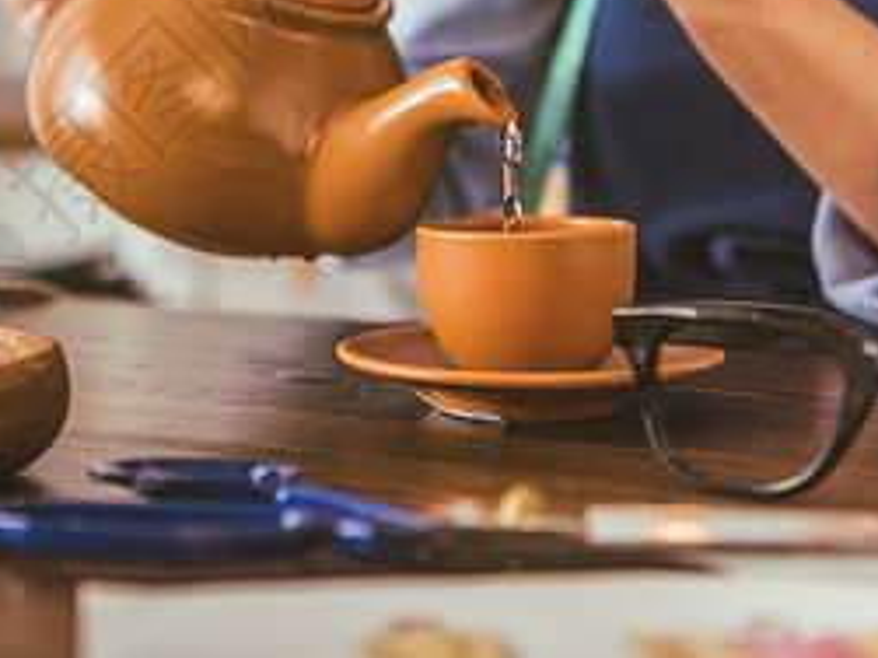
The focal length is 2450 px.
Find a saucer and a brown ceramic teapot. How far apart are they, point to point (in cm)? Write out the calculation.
Saucer: pixel (508, 386), depth ≈ 91.5 cm
Brown ceramic teapot: pixel (246, 89), depth ≈ 99.1 cm
Offset across the image ≈ 14.6 cm
Depth offset = 99.1 − 91.5 = 7.6 cm
Distance = √(offset across the image² + depth offset²) = √(14.6² + 7.6²) = 16.5 cm
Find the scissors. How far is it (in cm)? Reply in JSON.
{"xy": [215, 516], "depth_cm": 77.5}
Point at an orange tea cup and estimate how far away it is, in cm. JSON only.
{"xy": [526, 288], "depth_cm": 92.7}
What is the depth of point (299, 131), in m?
0.995
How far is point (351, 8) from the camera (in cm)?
100.9
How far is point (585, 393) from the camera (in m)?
0.927
